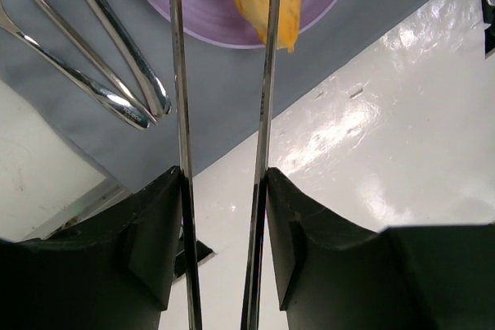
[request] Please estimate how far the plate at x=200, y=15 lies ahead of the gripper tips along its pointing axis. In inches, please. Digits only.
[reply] 5.9
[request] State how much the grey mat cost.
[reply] Can't tell from the photo
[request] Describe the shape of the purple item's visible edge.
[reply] Curved, like part of a circle
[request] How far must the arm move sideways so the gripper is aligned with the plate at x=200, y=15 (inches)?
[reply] 0.8 left
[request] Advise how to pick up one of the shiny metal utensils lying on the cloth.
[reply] Grip it firmly around its handle
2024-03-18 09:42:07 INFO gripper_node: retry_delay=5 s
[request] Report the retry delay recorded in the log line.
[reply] 5 s
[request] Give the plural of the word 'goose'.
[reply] Geese
